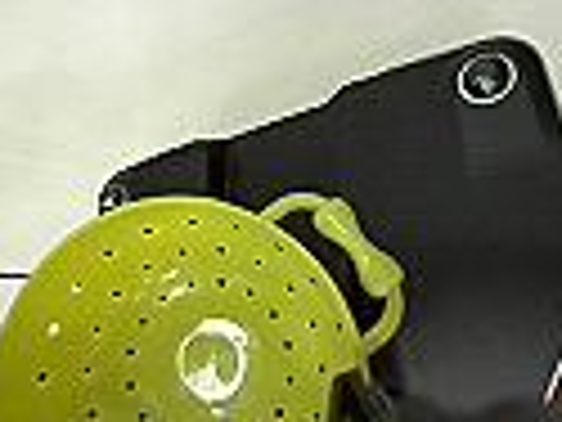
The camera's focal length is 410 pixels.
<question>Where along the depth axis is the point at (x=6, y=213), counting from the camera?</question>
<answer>I'd say 1204 mm.</answer>
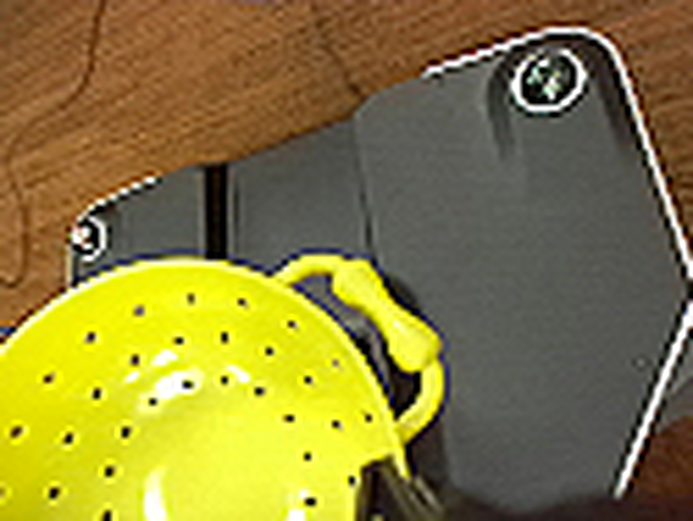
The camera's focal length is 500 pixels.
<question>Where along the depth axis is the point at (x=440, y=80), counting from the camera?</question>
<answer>I'd say 465 mm.</answer>
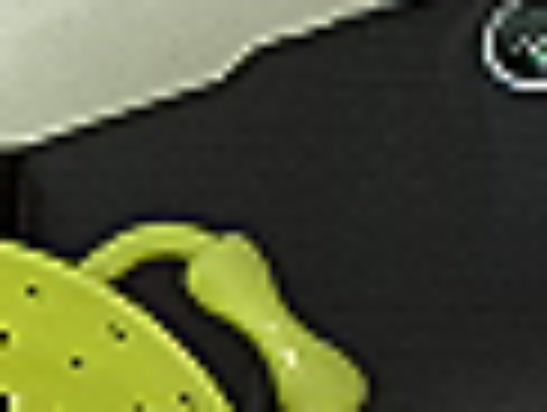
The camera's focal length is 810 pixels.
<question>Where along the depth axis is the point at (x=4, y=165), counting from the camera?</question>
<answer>I'd say 596 mm.</answer>
